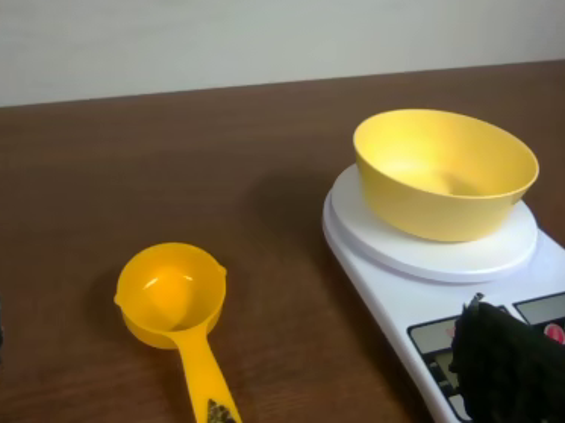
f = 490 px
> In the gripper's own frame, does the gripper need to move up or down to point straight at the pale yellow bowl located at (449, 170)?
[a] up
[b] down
[b]
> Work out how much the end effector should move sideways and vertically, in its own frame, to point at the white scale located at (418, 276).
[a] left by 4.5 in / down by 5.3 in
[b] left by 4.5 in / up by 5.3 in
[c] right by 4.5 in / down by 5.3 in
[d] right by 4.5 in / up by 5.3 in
[c]
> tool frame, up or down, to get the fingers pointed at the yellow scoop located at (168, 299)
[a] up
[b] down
[b]
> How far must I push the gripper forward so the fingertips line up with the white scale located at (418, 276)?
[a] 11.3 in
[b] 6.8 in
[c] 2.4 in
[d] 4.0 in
[b]
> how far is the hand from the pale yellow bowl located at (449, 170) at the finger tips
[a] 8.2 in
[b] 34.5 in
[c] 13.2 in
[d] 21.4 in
[c]
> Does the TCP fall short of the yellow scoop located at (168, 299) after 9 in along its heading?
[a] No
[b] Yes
[a]
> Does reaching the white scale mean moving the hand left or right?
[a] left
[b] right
[b]
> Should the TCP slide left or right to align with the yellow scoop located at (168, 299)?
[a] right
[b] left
[b]
